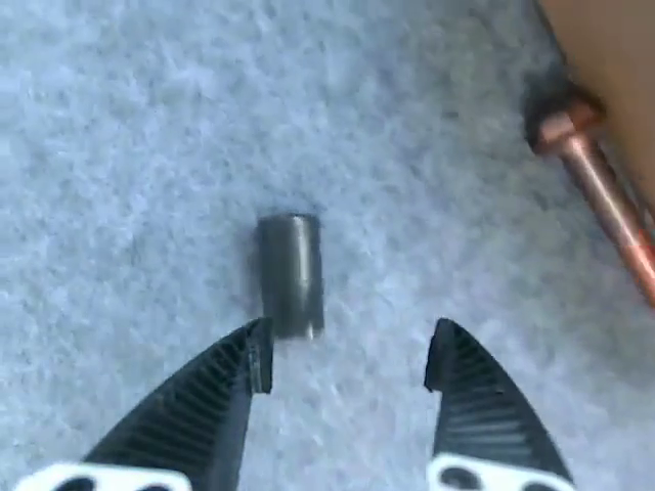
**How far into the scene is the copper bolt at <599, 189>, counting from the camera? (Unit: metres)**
0.14 metres

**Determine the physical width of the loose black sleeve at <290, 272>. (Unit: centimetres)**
2 centimetres

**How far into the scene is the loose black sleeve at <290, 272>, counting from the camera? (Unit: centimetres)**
14 centimetres

